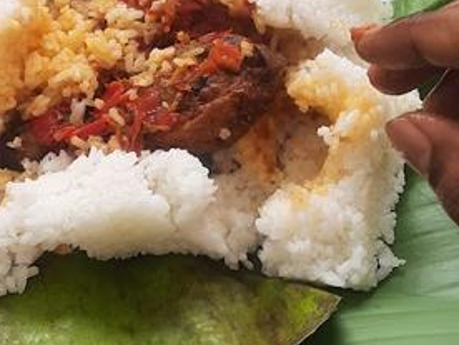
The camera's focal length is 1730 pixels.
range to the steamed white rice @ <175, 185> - 0.528 metres
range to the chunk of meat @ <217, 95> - 0.540 metres
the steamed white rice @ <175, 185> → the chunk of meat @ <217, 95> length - 0.032 metres
